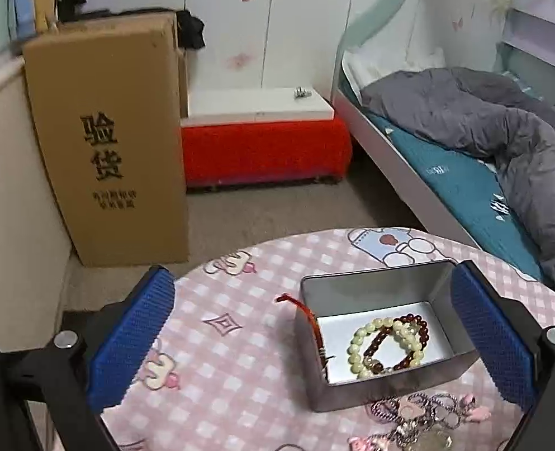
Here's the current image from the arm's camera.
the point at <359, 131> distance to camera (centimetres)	146.1
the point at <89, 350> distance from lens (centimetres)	7.3
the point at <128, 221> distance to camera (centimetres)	109.9
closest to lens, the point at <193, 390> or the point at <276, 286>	point at <193, 390>
